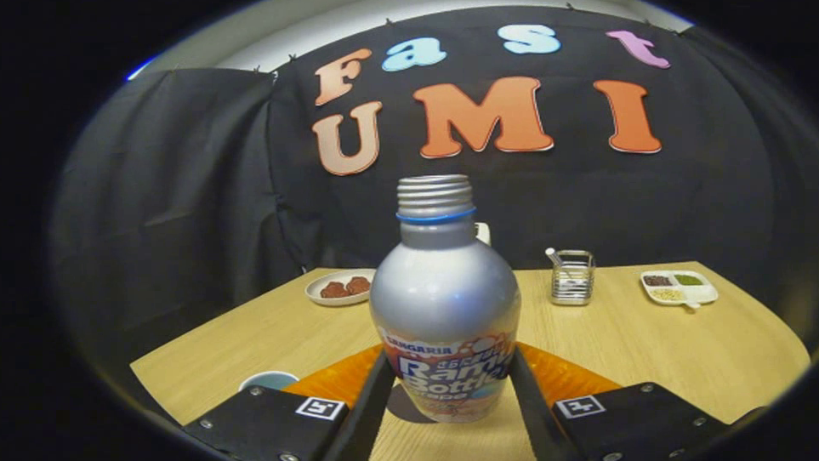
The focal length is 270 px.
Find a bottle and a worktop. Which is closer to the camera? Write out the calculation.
Bottle: pixel (446, 308), depth ≈ 9.4 cm
Worktop: pixel (658, 341), depth ≈ 29.2 cm
Comparison: 9.4 < 29.2
Closer to the camera: bottle
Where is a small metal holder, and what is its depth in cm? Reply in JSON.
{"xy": [571, 277], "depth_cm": 47.7}
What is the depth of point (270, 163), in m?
0.919
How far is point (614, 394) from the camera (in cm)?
6.9
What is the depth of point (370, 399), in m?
0.089
